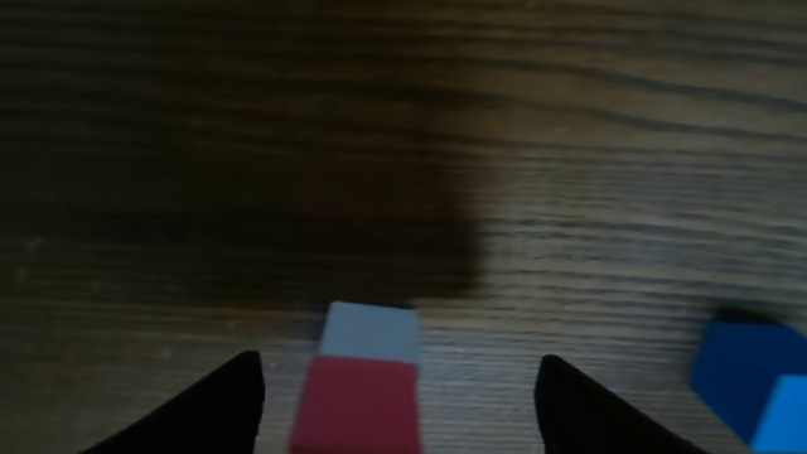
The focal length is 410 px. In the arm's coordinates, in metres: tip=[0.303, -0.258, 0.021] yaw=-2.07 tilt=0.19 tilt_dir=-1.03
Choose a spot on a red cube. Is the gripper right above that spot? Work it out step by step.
Red cube: at (357, 404)
Going straight down, the gripper lands at: (395, 379)
Offset right in the picture ≈ -0.008 m
Offset up in the picture ≈ 0.002 m
Picture right, in the arm's axes = (cos(yaw), sin(yaw)) = (cos(-2.07), sin(-2.07)) = (-0.479, -0.878)
Picture up, in the arm's axes = (-sin(yaw), cos(yaw)) = (0.878, -0.479)
Move = offset right × picture right + offset up × picture up = -0.008 × (-0.479, -0.878) + 0.002 × (0.878, -0.479) = (0.006, 0.006) m
Goal = tip + move = (0.303, -0.258) + (0.006, 0.006) = (0.309, -0.252) m
Distance to move = √(0.006² + 0.006²) = 0.008 m
Lined up (within 0.02 m)? 0.008 < 0.02, so yes
